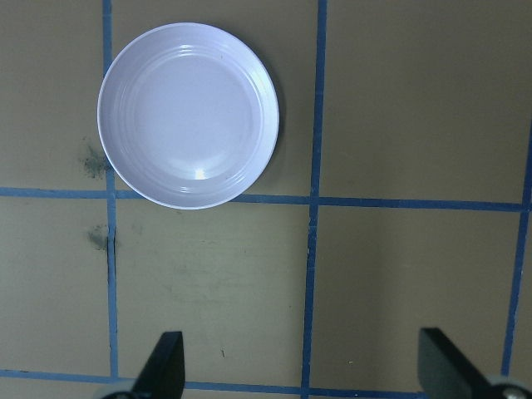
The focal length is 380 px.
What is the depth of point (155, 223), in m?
0.456
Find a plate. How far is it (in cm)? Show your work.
Position in the image: (189, 108)
Edge pixels: (187, 22), (187, 208)
Size in pixels = 208 - 22 = 186 px
Real size ≈ 19.7 cm
Depth = focal length * real size / size in pixels = 380 * 19.7 / 186 = 40.2 cm
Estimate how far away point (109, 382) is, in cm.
48.4
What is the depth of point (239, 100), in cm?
43.2
